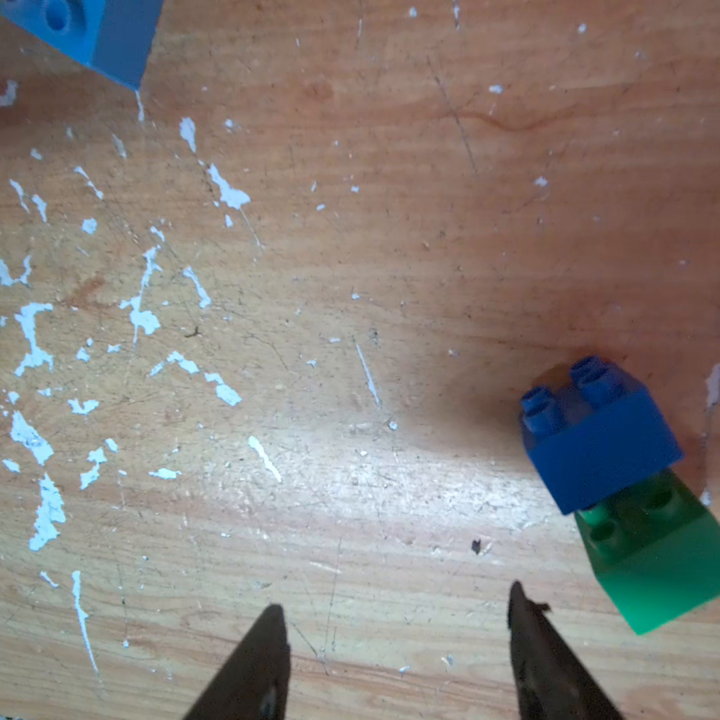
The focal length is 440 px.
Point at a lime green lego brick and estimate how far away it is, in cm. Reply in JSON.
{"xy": [665, 559], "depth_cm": 11.0}
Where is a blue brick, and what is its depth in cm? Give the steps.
Location: (596, 435)
Edge pixels: (534, 465), (651, 397)
Apparent size = sqrt((651 - 534)**2 + (465 - 397)**2) = 135 px
Physical size ~ 3.1 cm
Depth = focal length * physical size / apparent size = 440 * 3.1 / 135 = 10.1 cm
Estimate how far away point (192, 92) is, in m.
0.14
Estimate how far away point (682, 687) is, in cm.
15.0
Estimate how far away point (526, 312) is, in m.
0.14
